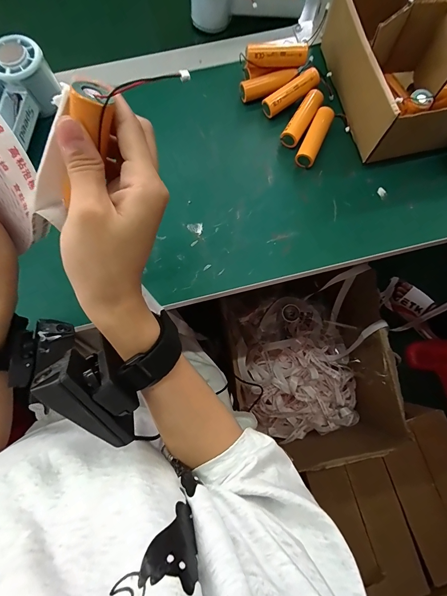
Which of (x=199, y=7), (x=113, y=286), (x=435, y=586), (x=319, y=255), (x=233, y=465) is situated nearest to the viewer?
(x=113, y=286)

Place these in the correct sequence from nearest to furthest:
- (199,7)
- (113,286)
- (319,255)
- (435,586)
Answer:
(113,286) → (319,255) → (199,7) → (435,586)

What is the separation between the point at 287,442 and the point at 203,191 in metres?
0.732

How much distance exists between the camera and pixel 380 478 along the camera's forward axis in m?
0.754

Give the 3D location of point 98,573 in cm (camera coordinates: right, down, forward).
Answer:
(-6.5, 14.2, 15.3)

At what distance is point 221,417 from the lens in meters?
0.238

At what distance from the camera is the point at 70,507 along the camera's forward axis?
187 mm

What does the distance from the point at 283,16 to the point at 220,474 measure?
55.0cm

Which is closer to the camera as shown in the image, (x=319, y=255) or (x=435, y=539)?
(x=319, y=255)

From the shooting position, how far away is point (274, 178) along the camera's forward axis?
0.354 metres

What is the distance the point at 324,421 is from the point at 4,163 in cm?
86.1

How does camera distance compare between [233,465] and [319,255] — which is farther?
[319,255]

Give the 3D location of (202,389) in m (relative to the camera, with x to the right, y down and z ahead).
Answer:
(-0.016, 0.069, 0.224)

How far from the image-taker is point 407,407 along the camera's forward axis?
0.894 metres

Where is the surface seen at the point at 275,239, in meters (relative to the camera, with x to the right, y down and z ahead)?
(0.059, -0.067, 0.338)

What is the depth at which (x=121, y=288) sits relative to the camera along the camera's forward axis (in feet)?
0.561

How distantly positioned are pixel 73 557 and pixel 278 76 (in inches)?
18.98

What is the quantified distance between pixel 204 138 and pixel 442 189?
293 mm

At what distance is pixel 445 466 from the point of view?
0.789 metres

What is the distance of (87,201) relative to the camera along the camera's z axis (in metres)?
0.151

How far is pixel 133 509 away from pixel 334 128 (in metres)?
0.423

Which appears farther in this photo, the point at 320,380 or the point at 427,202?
the point at 320,380

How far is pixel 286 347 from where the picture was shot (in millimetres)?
793
